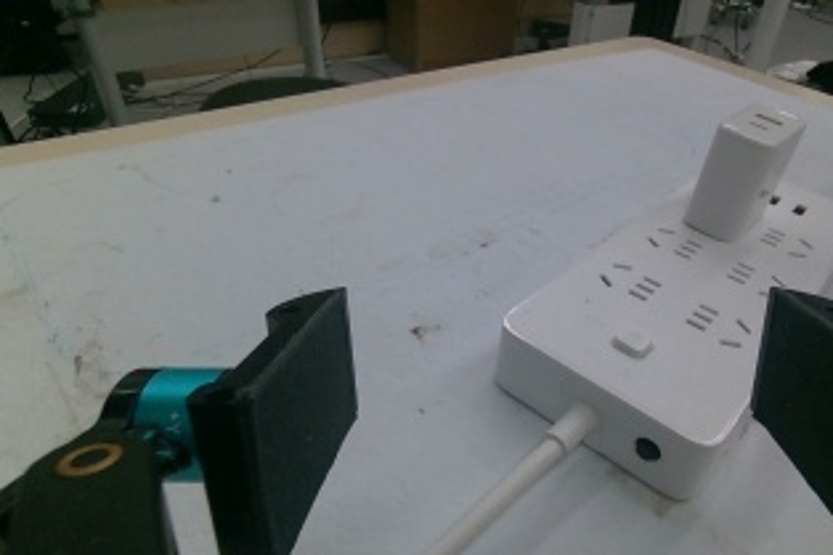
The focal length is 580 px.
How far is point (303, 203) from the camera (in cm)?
31.8
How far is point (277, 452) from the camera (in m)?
0.07
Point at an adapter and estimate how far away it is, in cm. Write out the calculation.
Location: (741, 171)
Edge pixels: (708, 235), (771, 109)
Apparent span = √((771 − 708)² + (235 − 109)²) = 141 px
Actual span ≈ 6.1 cm
Depth = focal length × actual span / apparent span = 580 × 6.1 / 141 = 25.1 cm
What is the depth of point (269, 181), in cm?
33.4
